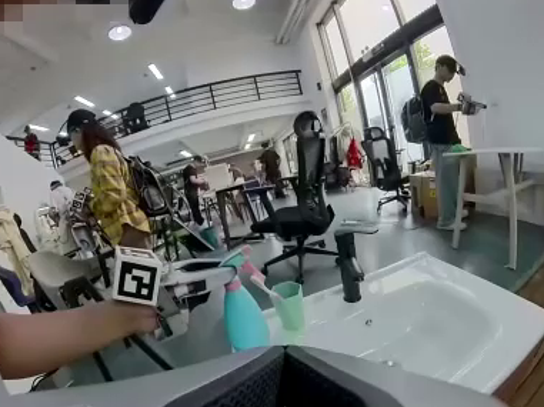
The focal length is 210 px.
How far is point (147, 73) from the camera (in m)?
5.415
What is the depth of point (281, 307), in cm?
44.5
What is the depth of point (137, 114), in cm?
486.2
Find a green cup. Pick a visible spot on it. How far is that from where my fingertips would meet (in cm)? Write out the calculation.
Where the fingertips would meet: at (275, 338), depth ~ 10.7 cm
Green cup: at (289, 307), depth ~ 44.6 cm
Ahead = object depth - fingertip depth = 44.6 - 10.7 = 33.9 cm
Right of the fingertips ~ 0.7 cm
Down from the fingertips ~ 9.8 cm
Straight-line distance = sqrt(ahead**2 + right**2 + down**2) = sqrt(33.9**2 + 0.7**2 + 9.8**2) = 35.3 cm
